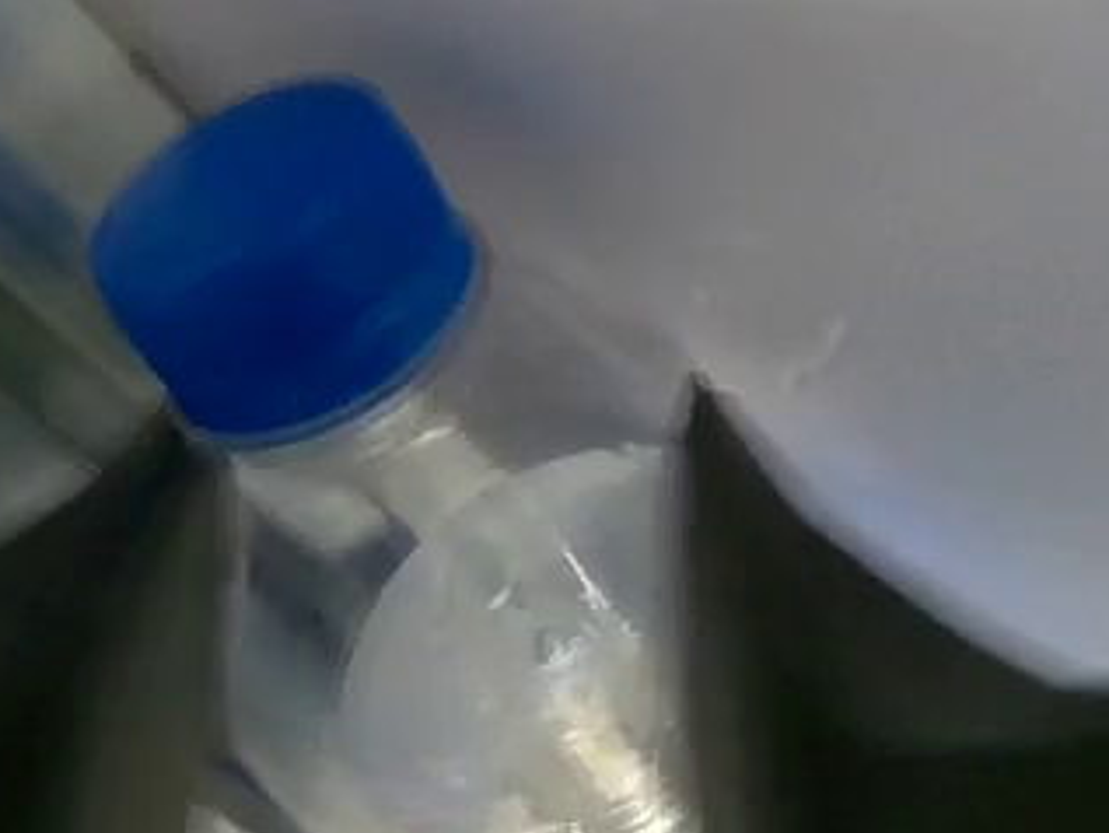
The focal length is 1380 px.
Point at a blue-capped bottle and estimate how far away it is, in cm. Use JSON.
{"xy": [446, 439], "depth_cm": 12.8}
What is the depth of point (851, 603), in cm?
8.8
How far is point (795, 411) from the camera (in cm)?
13.4
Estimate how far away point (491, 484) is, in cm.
13.0
